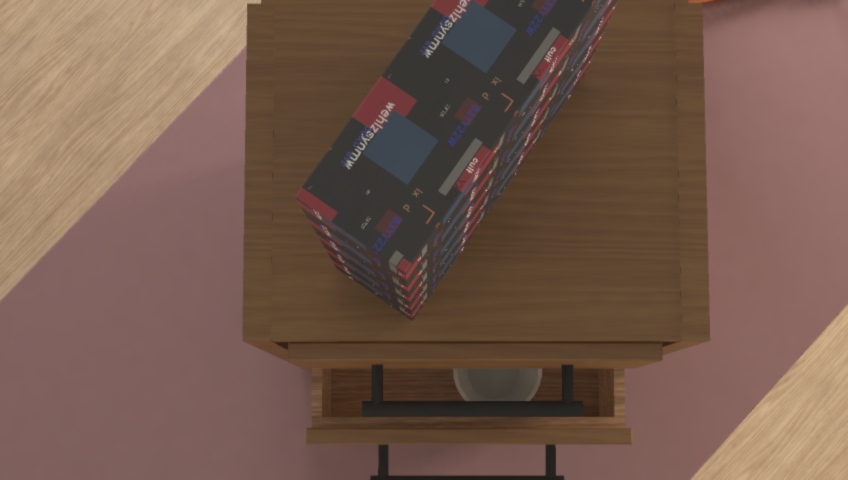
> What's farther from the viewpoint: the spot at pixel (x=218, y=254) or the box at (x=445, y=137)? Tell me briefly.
That's the spot at pixel (x=218, y=254).
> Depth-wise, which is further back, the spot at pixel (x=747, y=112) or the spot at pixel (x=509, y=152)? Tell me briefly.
The spot at pixel (x=747, y=112) is deeper.
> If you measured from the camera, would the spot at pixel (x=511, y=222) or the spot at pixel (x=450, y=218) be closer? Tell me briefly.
I'd say the spot at pixel (x=450, y=218).
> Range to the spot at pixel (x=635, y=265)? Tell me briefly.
Depth: 96.1 centimetres.
